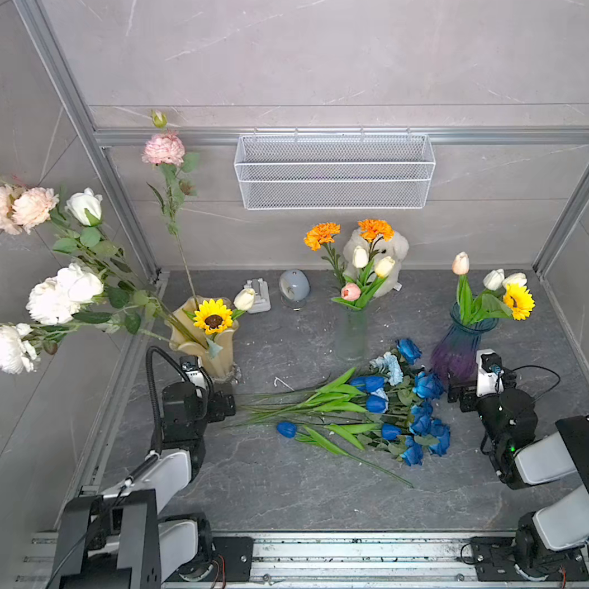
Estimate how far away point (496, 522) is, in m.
0.799
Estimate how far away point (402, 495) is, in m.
0.832
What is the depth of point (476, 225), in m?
1.131
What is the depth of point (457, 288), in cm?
86.4
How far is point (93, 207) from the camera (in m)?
0.712
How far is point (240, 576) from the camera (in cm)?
73.2
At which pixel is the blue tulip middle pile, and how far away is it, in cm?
(389, 431), 86.5 cm
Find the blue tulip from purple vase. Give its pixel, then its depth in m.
(340, 398), 0.878 m
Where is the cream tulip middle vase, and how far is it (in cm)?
(360, 258), 83.0 cm
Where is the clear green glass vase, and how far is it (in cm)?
(352, 324), 94.2 cm
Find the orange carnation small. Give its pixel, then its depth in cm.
(323, 233), 80.9 cm
